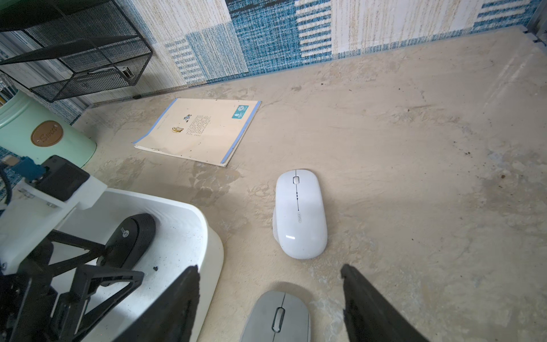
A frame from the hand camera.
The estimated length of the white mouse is 11 cm.
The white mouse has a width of 6 cm.
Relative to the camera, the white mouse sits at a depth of 23 cm.
